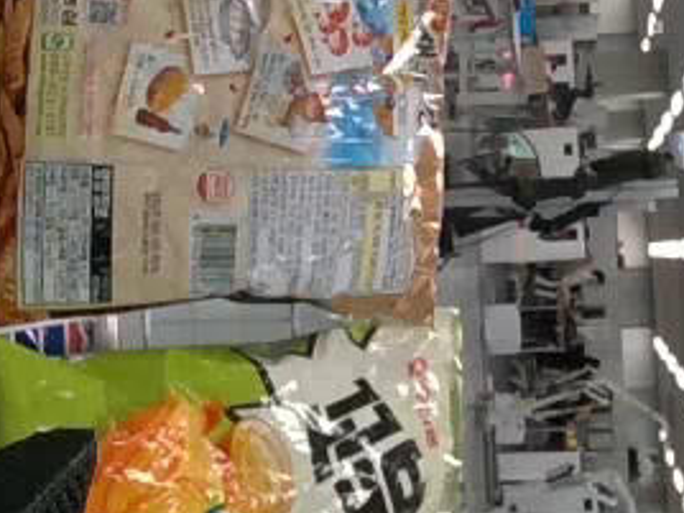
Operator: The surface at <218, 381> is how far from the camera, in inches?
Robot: Around 17.6 inches.
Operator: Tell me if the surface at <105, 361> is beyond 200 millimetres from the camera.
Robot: Yes
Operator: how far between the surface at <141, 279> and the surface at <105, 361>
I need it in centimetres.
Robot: They're about 3.7 centimetres apart.
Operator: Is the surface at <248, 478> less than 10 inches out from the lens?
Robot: No
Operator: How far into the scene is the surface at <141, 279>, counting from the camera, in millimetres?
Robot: Roughly 436 millimetres.
